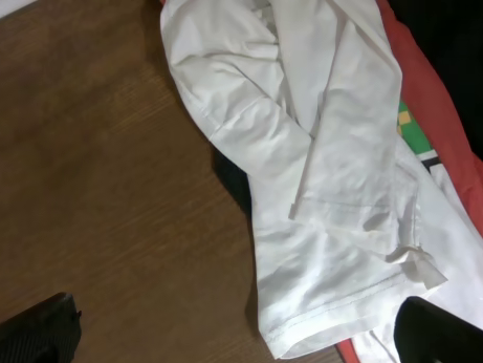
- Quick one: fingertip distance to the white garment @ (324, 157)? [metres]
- about 0.191 metres
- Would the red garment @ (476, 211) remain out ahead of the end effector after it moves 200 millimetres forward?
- nope
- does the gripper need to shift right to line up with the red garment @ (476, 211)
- yep
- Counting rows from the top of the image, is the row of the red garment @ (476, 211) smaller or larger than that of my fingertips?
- smaller
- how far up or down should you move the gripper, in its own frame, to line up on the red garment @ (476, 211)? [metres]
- down: 0.059 metres
